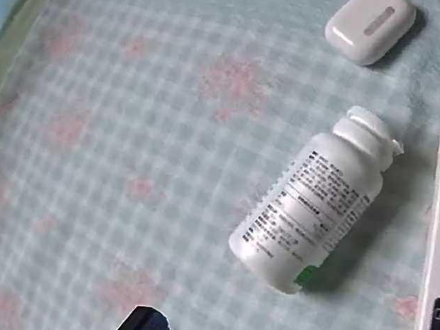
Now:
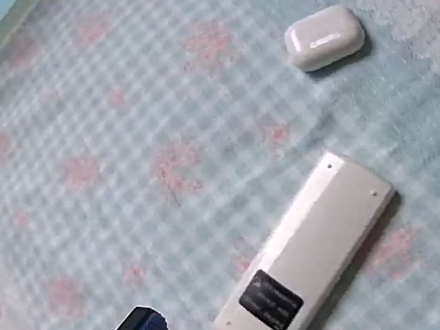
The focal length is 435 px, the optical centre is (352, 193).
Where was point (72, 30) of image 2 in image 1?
[43, 139]
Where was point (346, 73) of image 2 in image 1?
[414, 51]
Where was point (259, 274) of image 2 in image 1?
[438, 304]
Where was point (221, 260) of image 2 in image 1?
[374, 315]
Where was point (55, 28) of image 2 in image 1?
[20, 146]
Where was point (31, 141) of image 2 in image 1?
[46, 286]
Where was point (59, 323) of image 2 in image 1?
out of view
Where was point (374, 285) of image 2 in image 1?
out of view
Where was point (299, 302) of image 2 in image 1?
out of view
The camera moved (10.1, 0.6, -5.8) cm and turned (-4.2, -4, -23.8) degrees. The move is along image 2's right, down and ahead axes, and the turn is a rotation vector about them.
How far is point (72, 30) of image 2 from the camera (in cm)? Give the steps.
Match in image 1: (43, 139)
Lens distortion: too large to triangulate
Depth: about 37.5 cm
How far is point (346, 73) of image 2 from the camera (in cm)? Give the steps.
Match in image 1: (414, 51)
Lens distortion: too large to triangulate
Depth: about 31.8 cm
